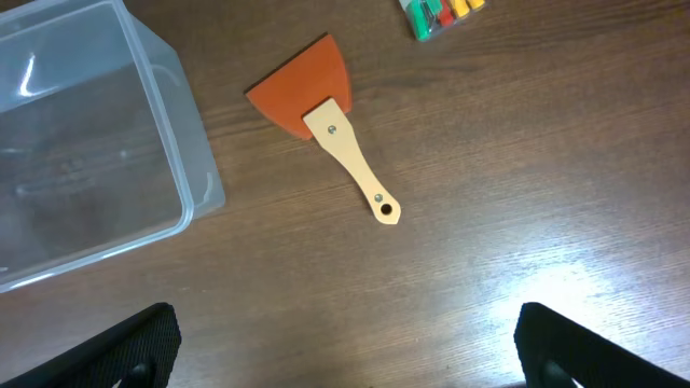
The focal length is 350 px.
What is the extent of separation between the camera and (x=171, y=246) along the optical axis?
0.35 m

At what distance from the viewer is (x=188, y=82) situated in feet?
1.12

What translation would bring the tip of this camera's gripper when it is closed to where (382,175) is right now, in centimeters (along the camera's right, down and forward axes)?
(3.9, -5.2, 24.4)

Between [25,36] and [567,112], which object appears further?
[567,112]

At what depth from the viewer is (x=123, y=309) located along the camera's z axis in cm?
36.3

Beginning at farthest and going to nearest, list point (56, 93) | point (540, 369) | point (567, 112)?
point (56, 93)
point (567, 112)
point (540, 369)

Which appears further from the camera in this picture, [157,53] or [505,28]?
[505,28]

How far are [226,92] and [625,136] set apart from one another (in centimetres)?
38.2

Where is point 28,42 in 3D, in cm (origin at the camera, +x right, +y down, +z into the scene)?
(-25.5, -12.2, 28.2)

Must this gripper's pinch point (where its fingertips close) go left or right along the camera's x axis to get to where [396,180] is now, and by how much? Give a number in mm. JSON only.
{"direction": "right", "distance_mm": 53}

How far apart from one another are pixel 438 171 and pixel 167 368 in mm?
289

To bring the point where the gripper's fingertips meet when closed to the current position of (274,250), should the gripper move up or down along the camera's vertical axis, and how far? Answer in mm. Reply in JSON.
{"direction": "down", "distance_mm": 23}

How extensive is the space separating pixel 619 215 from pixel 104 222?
0.51 meters

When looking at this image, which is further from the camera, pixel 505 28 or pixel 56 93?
pixel 56 93

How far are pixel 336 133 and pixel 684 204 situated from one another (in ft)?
1.09

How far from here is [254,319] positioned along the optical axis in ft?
1.17

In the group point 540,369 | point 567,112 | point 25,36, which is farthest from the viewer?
point 567,112

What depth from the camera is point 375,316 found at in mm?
349

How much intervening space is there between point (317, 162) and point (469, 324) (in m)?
0.22

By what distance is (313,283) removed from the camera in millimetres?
350

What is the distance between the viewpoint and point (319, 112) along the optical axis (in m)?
0.32

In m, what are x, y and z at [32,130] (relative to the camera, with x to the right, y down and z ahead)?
(-0.317, -0.064, 0.355)

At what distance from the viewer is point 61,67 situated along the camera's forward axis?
1.089ft

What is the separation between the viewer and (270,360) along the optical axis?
35.8 cm

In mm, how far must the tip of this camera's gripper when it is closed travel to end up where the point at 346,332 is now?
278

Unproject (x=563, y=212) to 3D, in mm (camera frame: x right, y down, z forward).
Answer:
(212, 19, 333)

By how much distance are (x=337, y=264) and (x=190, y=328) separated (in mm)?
169
